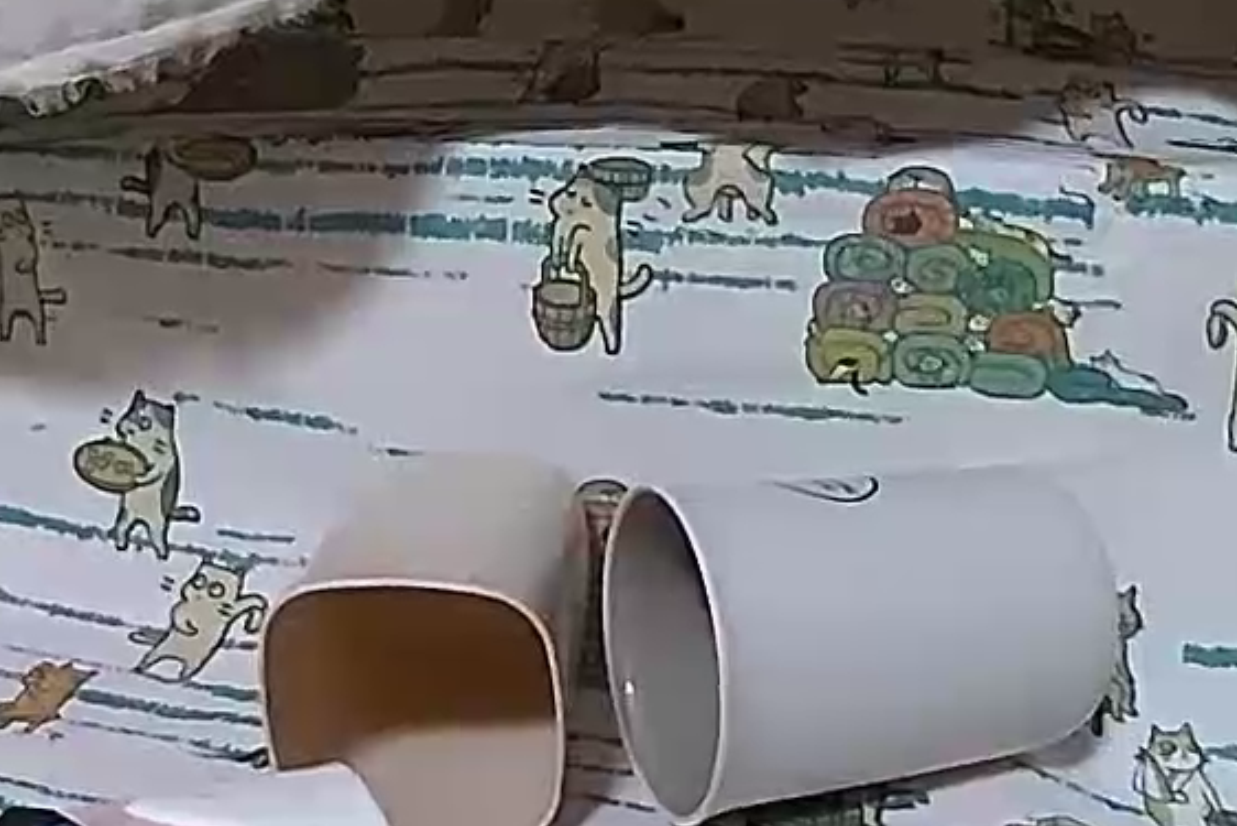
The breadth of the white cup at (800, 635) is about 7.1 centimetres.
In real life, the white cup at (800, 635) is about 13.2 centimetres long.
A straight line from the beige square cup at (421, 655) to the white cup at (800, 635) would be 11.7 centimetres long.
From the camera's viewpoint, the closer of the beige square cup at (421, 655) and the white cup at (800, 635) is the white cup.
